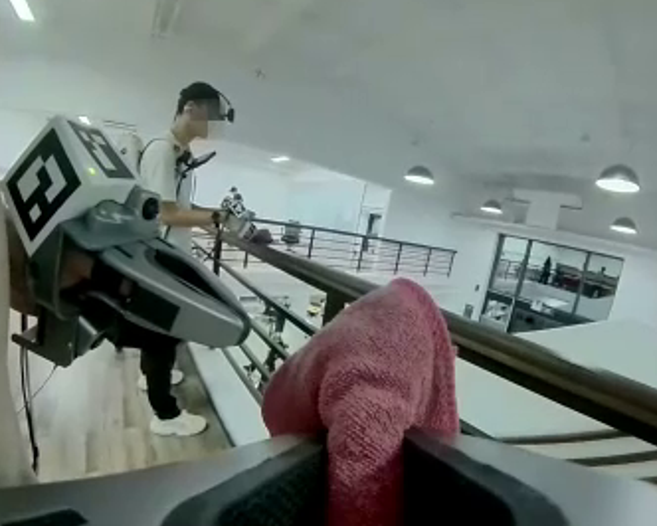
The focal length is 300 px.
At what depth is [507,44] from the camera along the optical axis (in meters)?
2.791

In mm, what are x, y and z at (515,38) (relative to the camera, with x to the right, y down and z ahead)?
(2068, -2668, 2654)

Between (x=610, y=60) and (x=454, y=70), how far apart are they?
2024 millimetres

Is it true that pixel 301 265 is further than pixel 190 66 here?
No

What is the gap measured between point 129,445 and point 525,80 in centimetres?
535.7

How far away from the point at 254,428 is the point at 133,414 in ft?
2.405

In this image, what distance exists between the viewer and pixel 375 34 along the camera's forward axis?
3.369 metres

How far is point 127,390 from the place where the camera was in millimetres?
1671

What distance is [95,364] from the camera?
183.0 centimetres

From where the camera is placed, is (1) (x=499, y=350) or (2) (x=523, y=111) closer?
(1) (x=499, y=350)

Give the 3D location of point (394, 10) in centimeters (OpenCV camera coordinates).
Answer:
(68.2, -295.9, 290.1)

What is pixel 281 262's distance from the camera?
4.233ft

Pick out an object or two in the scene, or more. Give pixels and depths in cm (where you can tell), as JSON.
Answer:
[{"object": "red cloth", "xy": [365, 372]}, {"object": "person", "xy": [183, 226]}, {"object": "handrail", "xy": [636, 410], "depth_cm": 31.1}]

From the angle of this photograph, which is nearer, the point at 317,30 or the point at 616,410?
the point at 616,410

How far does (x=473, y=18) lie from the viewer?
8.663 feet

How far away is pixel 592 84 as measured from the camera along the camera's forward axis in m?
2.655

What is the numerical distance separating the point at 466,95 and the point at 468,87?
208mm

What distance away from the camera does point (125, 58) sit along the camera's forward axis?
138.86 inches
